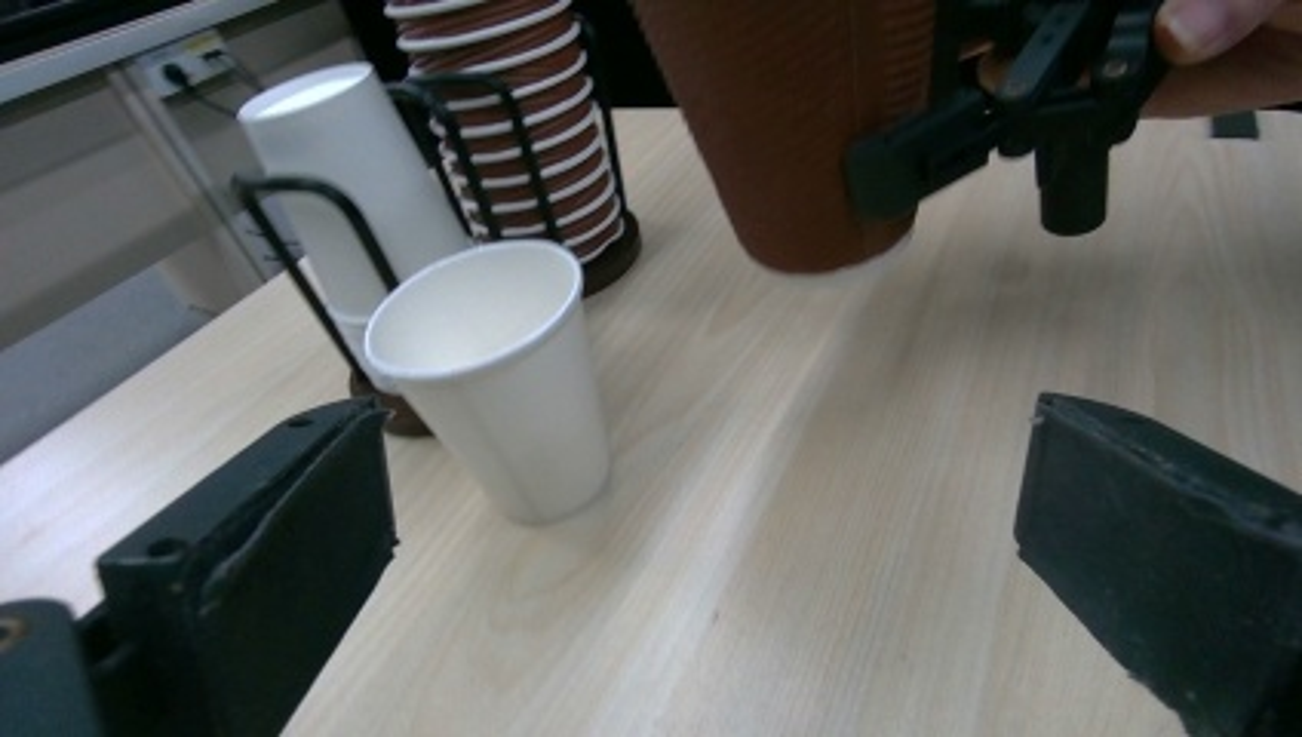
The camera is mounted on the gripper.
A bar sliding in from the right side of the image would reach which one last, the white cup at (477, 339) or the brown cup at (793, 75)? The white cup.
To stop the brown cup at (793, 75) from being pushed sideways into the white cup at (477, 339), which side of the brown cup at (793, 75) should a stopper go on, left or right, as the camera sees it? Left.
